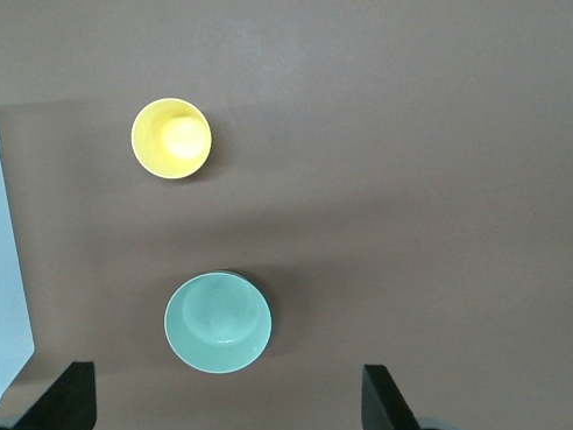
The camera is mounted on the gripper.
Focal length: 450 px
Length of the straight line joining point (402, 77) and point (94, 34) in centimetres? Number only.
34.4
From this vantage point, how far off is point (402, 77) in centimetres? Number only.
50.7
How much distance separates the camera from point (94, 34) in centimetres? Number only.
47.6
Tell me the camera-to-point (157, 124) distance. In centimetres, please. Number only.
47.0
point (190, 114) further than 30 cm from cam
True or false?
true
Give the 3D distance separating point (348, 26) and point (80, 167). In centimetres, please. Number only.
34.1
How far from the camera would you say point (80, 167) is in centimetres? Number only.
50.3
